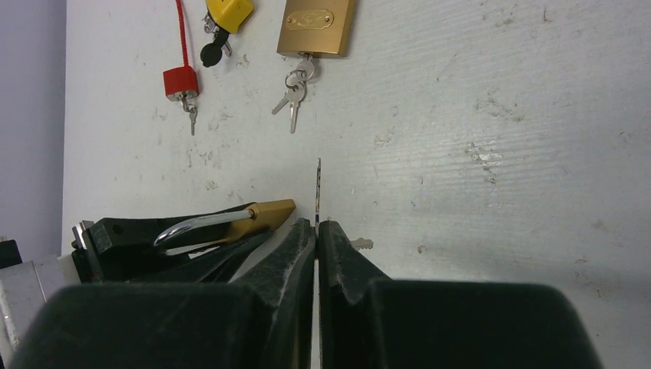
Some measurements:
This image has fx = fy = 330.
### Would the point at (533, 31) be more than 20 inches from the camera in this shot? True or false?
false

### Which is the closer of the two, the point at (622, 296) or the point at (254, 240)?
point at (622, 296)

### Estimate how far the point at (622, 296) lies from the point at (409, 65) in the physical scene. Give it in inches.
7.0

